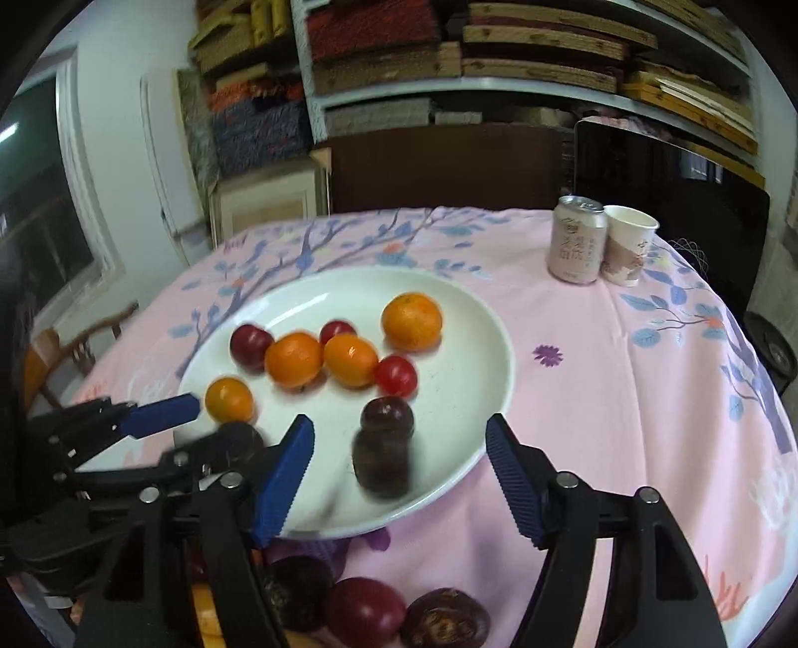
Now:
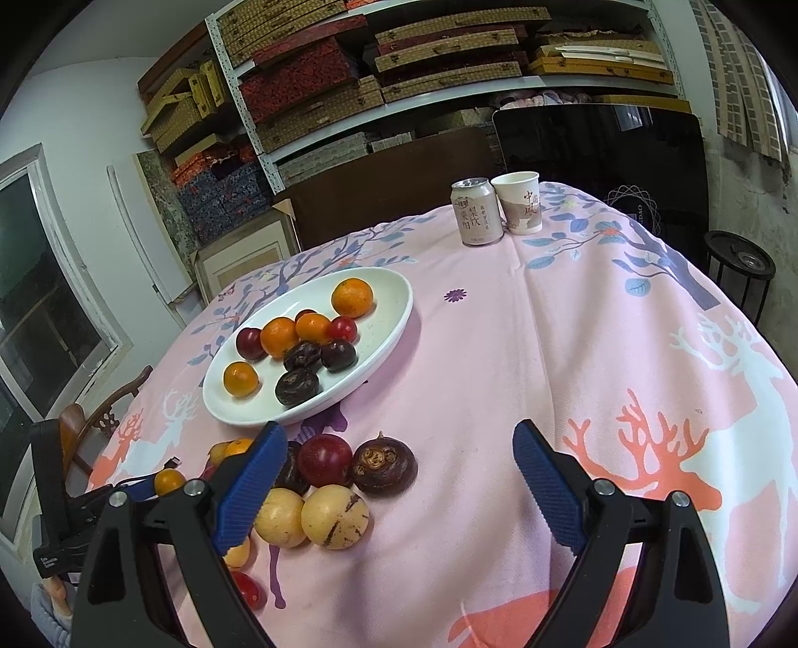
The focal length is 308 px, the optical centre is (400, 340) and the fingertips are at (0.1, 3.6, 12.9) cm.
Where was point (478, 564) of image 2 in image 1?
out of view
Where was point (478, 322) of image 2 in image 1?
[577, 409]
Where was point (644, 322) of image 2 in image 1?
[734, 458]
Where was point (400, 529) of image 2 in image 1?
out of view
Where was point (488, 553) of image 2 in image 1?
out of view
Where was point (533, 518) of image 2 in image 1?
out of view
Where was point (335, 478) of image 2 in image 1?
[381, 640]
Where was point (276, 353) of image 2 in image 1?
[285, 384]
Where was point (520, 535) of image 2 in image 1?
out of view
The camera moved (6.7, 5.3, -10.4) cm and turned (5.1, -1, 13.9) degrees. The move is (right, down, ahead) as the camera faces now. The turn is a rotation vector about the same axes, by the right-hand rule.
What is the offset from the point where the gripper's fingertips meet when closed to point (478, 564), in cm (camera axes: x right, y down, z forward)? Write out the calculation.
Same point in image 1: out of view, so can't triangulate
Estimated depth ≈ 12.5 cm
Right of the camera ≈ 4.0 cm
Down from the camera ≈ 11.6 cm
Offset = (right, down, depth) − fingertips = (4.0, 11.6, 12.5) − (0.1, 3.6, 12.9) = (3.9, 8.0, -0.4) cm
Would closing now pinch that exact spot? no
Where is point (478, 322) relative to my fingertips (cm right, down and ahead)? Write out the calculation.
Same point in image 1: (577, 409)
Lens distortion: too large to triangulate
Estimated depth ≈ 28.8 cm
Right of the camera ≈ 7.4 cm
Down from the camera ≈ -1.8 cm
Offset = (right, down, depth) − fingertips = (7.4, -1.8, 28.8) − (0.1, 3.6, 12.9) = (7.3, -5.4, 15.9) cm
Would closing now pinch that exact spot? no
